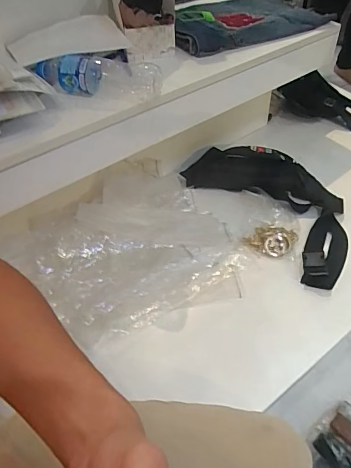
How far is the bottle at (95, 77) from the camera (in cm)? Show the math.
Edge pixels: (30, 70), (161, 82)
Physical size ~ 22.5 cm
Size in pixels = sqrt((161 - 30)**2 + (82 - 70)**2) = 132 px
Focal length ~ 400 px
Depth = focal length * physical size / size in pixels = 400 * 22.5 / 132 = 68.2 cm
